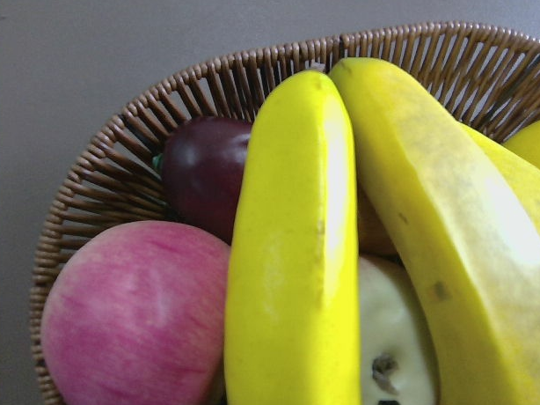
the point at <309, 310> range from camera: 113 mm.
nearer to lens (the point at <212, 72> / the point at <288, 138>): The point at <288, 138>.
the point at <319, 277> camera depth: 115 mm.
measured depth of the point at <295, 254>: 117 mm.
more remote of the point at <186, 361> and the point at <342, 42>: The point at <342, 42>.
